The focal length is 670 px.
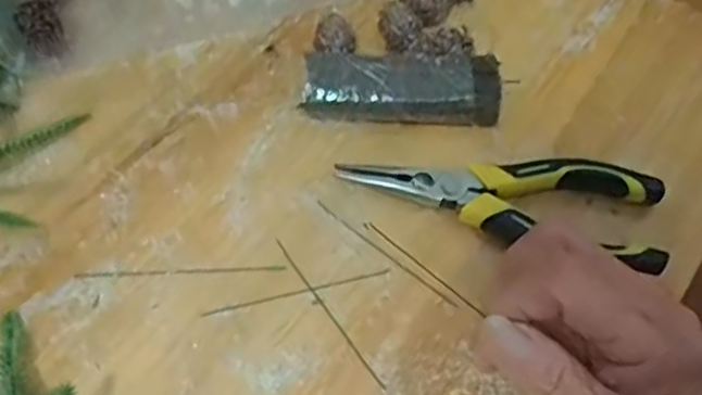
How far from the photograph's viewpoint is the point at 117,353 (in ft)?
0.997

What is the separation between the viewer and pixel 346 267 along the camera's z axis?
32.9cm

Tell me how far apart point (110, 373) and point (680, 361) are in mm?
231

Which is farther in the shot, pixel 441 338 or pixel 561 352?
pixel 441 338

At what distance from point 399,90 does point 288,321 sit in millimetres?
134

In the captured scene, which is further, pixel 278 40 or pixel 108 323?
pixel 278 40

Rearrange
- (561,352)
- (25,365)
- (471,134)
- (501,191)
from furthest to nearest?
(471,134) → (501,191) → (25,365) → (561,352)

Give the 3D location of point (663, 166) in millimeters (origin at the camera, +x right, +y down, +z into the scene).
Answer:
(169, -17, 364)

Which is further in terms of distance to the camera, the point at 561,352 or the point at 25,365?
the point at 25,365

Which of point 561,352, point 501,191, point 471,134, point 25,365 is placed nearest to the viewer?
point 561,352

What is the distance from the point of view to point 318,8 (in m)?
0.415

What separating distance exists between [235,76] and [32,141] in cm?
11.5

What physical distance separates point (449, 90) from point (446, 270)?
3.79 inches

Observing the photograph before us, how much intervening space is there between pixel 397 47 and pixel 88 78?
0.582ft

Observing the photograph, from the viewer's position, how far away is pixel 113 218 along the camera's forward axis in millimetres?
340

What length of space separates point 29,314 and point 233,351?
0.097m

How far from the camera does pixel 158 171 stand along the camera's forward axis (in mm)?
355

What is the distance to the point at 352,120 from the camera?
1.214 feet

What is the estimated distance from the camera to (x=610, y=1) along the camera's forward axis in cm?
41.9

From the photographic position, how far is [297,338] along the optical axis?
308mm

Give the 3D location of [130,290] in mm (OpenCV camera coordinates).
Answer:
(-105, 44, 320)

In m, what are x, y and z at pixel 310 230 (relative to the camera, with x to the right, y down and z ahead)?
(-0.020, 0.017, 0.337)

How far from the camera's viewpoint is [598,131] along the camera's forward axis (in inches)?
14.75
